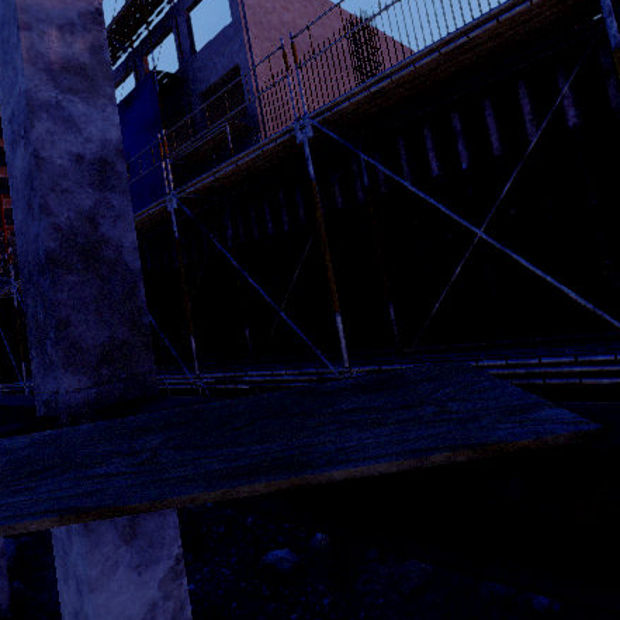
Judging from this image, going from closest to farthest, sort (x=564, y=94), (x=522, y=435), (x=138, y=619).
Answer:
(x=522, y=435) < (x=138, y=619) < (x=564, y=94)

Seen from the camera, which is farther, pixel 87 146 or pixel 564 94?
pixel 564 94

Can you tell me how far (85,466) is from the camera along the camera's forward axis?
1.54 metres

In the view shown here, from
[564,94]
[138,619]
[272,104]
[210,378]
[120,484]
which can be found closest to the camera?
[120,484]

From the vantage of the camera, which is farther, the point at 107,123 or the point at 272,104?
the point at 272,104

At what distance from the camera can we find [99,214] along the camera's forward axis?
305 centimetres

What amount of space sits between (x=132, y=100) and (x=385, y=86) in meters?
17.2

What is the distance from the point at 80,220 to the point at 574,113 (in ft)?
20.0

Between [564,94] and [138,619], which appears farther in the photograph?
[564,94]

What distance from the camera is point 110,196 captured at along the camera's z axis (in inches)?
123

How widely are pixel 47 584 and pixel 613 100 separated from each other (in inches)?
491

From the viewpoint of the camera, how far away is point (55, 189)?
286cm

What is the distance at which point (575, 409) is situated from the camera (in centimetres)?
129

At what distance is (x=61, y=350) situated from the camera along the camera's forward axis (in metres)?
2.81

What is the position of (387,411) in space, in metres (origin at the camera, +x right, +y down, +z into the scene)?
(0.26, 0.33, 1.54)

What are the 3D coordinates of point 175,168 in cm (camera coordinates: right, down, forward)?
(-597, -631, 1924)

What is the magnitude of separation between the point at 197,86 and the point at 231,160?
13.5 m

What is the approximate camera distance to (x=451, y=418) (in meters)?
1.34

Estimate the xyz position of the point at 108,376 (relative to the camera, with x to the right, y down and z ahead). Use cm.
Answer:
(-133, 42, 301)

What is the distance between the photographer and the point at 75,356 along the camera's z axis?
2.87 m

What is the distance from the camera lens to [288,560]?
706 cm

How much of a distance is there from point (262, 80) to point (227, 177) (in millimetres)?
9926

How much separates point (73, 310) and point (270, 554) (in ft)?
18.5
